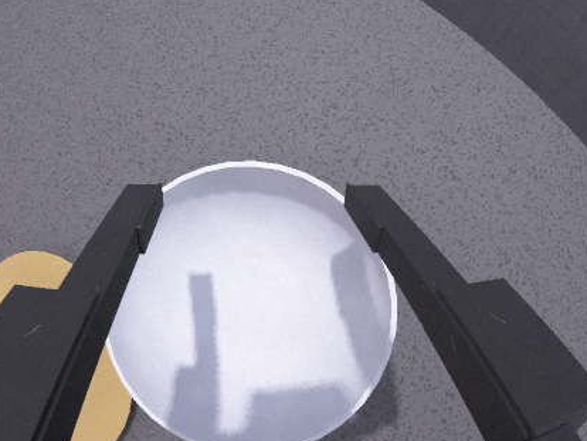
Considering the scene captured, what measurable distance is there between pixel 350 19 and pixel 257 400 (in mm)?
292

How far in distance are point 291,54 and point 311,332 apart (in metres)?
0.206

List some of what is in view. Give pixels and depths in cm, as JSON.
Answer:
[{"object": "bowl", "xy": [254, 311], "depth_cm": 24.6}]

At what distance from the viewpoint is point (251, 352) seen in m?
0.242

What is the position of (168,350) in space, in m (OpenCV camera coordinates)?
(-0.080, 0.088, 0.227)

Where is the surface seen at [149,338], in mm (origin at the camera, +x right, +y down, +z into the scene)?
(-90, 79, 222)

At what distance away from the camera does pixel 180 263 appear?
24.2 centimetres

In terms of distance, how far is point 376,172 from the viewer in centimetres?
25.5

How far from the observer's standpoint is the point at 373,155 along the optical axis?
257 millimetres

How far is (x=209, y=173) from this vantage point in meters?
0.203

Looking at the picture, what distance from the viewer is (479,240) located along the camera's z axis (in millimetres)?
243

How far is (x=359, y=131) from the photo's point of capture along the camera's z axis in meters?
0.260

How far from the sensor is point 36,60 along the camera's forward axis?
29.9 cm

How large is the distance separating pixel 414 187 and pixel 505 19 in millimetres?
423
